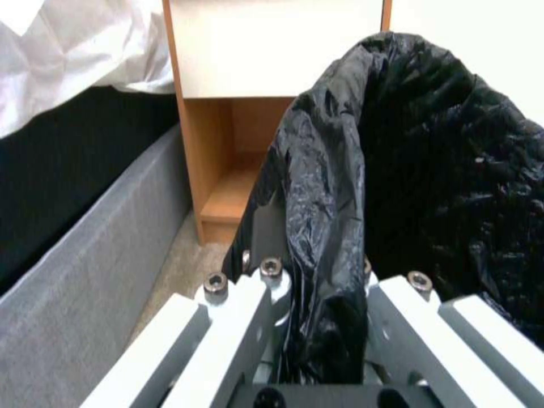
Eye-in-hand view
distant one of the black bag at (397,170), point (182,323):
The black bag at (397,170).
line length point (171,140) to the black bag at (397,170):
0.590 m.
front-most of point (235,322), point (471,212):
Point (235,322).
